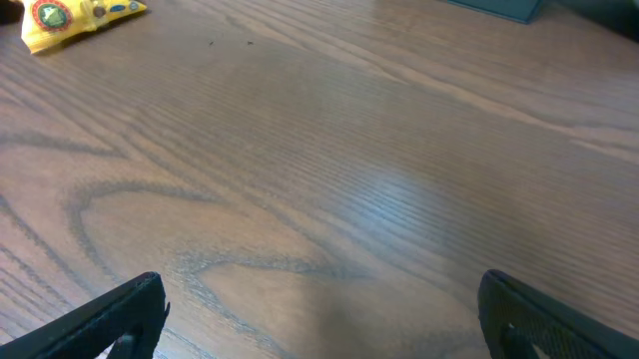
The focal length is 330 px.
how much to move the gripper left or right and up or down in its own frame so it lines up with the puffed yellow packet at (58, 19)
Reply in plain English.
Aligning the claw with the puffed yellow packet at (58, 19) in the gripper's frame takes 23.3 centimeters left and 8.1 centimeters up.
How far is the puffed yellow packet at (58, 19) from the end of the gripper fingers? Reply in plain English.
Right now, the puffed yellow packet at (58, 19) is 34.9 centimeters from the gripper tips.
